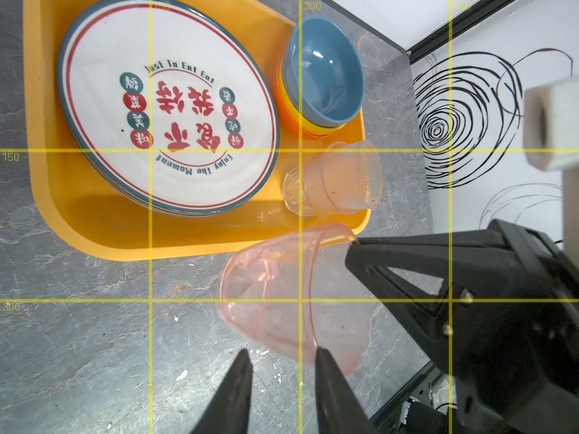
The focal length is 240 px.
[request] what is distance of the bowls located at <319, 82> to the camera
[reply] ~0.325m
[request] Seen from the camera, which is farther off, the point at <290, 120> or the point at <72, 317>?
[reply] the point at <290, 120>
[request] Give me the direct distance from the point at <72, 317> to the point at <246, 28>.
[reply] ~0.328m
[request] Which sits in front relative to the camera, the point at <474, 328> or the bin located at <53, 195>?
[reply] the point at <474, 328>
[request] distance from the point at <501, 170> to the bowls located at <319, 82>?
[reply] ~0.521m
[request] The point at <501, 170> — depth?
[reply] ~0.576m
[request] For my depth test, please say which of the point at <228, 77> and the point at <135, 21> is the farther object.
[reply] the point at <228, 77>
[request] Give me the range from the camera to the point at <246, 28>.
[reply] ~0.286m
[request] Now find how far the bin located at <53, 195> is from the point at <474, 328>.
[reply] ~0.252m
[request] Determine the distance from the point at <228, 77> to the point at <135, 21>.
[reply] ~0.094m
